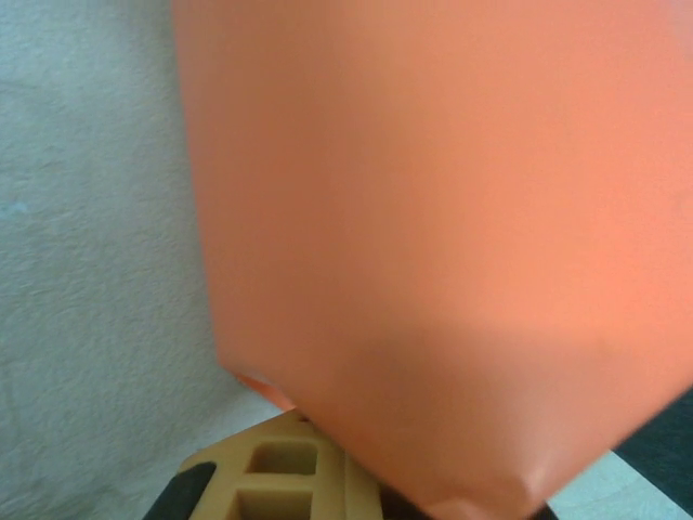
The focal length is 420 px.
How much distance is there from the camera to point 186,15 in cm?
8.7

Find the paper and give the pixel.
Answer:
[433, 217]

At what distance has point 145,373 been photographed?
9.4 cm

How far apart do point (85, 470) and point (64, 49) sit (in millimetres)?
89

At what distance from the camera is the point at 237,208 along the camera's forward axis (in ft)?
0.260

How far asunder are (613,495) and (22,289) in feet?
0.778

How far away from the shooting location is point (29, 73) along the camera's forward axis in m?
0.085

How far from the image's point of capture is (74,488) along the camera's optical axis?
0.283ft

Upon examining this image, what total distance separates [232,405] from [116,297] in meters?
0.038

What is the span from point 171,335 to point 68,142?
0.047 m

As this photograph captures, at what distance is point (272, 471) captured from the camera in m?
0.073

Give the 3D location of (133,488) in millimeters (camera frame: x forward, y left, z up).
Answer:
(92, 46, -51)

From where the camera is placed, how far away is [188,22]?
0.087 meters

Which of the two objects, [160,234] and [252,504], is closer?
[252,504]

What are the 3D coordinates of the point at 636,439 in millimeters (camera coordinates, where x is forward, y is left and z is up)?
(122, -86, -53)

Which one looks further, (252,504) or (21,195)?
(21,195)

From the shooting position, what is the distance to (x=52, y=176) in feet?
0.284
